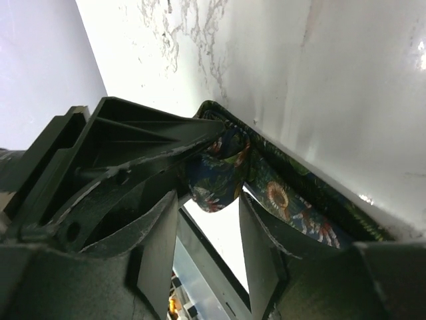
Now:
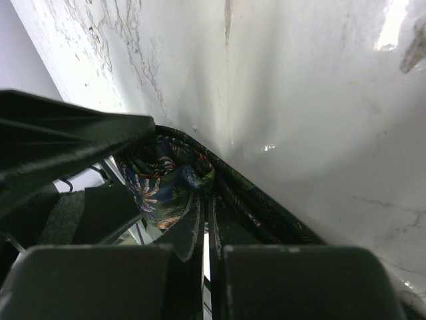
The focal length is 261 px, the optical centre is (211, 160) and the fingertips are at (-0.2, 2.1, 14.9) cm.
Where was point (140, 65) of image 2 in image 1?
[208, 65]
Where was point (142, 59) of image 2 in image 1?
[213, 60]
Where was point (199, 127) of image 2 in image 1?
[260, 119]
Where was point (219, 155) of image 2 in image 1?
[278, 145]
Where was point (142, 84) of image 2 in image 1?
[206, 82]
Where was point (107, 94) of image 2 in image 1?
[165, 93]
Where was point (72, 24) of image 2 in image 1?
[144, 31]
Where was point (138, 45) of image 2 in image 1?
[211, 47]
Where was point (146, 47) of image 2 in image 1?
[219, 50]
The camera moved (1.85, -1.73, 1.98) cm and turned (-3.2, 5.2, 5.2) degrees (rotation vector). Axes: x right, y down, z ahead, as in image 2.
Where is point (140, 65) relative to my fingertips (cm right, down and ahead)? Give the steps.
Same point in image 1: (208, 65)
Lens distortion: small
With the camera's turn undone = (208, 65) rotated by (3.2, -5.2, -5.2) degrees = (174, 49)
Disparity in x = 174 − 140 = 34 px
Pixels from centre = 174 − 211 = -37 px
Depth = (focal length × move right − pixels from centre × move ahead) ÷ disparity = (261 × 1.85 − (-37) × 1.98) ÷ 34 = (482.85 − (-73.26)) ÷ 34 = 556.11 ÷ 34 = 16.4 cm
Right of the camera = (x − centre x) × depth ÷ focal length = (140 − 211) × 16.4 ÷ 261 = -4.5 cm
Down from the camera = (y − centre y) × depth ÷ focal length = (65 − 160) × 16.4 ÷ 261 = -6.0 cm
From the fingertips = (right, down, depth) − fingertips = (-4.5, -6.0, 16.4) − (-0.2, 2.1, 14.9) = (-4.3, -8.1, 1.5) cm
Would closing now pinch that exact spot? no
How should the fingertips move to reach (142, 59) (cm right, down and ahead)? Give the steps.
Same point in image 1: (213, 60)
Lens distortion: small
With the camera's turn undone = (213, 60) rotated by (3.2, -5.2, -5.2) degrees = (179, 44)
Disparity in x = 179 − 142 = 37 px
Pixels from centre = 179 − 211 = -32 px
Depth = (focal length × move right − pixels from centre × move ahead) ÷ disparity = (261 × 1.85 − (-32) × 1.98) ÷ 37 = (482.85 − (-63.36)) ÷ 37 = 546.21 ÷ 37 = 14.8 cm
Right of the camera = (x − centre x) × depth ÷ focal length = (142 − 211) × 14.8 ÷ 261 = -3.9 cm
Down from the camera = (y − centre y) × depth ÷ focal length = (59 − 160) × 14.8 ÷ 261 = -5.7 cm
From the fingertips = (right, down, depth) − fingertips = (-3.9, -5.7, 14.8) − (-0.2, 2.1, 14.9) = (-3.7, -7.8, -0.1) cm
Would closing now pinch that exact spot? no
